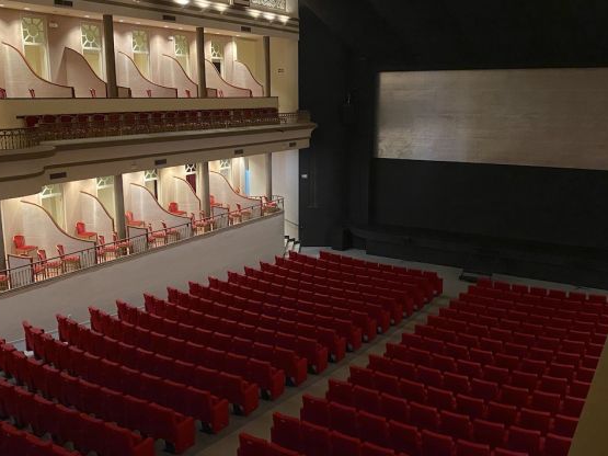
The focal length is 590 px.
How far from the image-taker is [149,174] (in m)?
19.3

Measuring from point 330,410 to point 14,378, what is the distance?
6.15 metres

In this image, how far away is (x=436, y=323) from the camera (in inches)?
508

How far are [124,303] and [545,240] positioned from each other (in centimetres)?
1352

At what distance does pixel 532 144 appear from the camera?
62.9 ft

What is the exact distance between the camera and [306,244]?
23.5 meters

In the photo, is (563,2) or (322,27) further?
(322,27)

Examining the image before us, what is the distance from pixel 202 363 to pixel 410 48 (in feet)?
45.6

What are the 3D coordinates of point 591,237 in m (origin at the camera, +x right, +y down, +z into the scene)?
(9.25, 0.30, 18.61)

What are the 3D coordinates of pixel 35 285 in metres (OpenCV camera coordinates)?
(-5.90, 1.27, 13.12)

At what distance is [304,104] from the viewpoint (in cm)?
2293

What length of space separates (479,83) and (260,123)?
300 inches

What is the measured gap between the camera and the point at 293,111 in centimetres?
2317

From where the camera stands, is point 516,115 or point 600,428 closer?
point 600,428

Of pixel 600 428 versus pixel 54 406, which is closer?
pixel 600 428

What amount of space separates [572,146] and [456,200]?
4246 millimetres

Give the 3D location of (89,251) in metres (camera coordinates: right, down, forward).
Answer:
(-5.46, 0.60, 15.13)

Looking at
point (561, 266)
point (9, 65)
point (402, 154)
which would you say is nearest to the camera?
point (9, 65)

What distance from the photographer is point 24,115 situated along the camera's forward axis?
45.9 feet

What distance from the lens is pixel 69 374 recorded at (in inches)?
427

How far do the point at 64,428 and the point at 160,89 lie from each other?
13011 mm

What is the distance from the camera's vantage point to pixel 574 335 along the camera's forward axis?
39.7 feet

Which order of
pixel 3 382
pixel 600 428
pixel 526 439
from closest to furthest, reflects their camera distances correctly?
pixel 600 428
pixel 526 439
pixel 3 382
